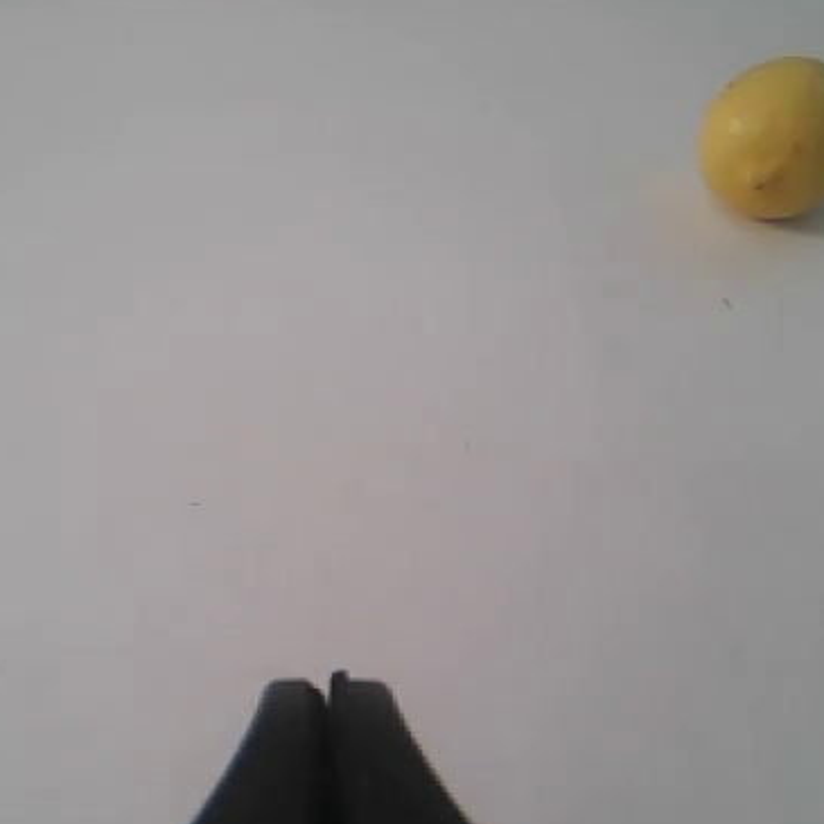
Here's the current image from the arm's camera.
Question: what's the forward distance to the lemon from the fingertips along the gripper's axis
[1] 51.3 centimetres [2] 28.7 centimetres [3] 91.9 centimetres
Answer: 2

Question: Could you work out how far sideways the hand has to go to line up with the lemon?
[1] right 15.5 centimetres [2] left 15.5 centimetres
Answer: 1

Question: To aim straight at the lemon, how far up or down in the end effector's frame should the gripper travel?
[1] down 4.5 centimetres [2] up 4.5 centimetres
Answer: 2

